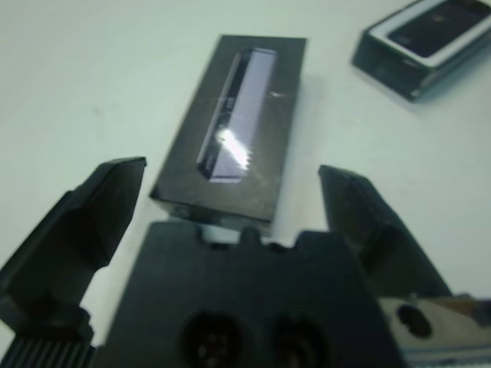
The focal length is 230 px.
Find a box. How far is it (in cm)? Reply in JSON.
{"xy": [220, 175], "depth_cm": 9.6}
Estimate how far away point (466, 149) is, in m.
0.116
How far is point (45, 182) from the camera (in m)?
0.133
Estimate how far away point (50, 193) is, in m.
0.129
